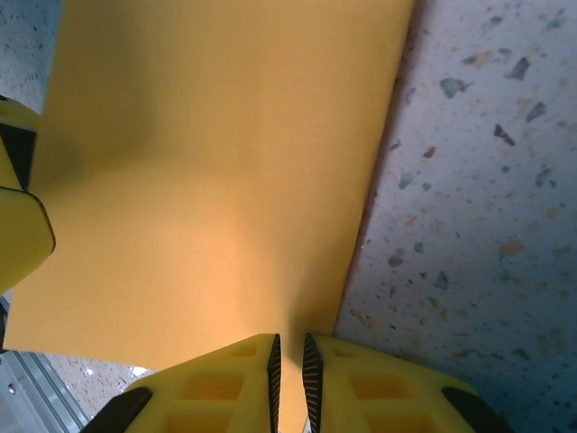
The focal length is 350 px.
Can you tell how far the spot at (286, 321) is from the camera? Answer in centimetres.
9.3 centimetres

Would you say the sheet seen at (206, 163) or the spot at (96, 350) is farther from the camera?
the spot at (96, 350)

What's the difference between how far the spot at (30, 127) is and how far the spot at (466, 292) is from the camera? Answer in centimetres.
3.5 centimetres

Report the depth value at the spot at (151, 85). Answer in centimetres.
9.2 centimetres

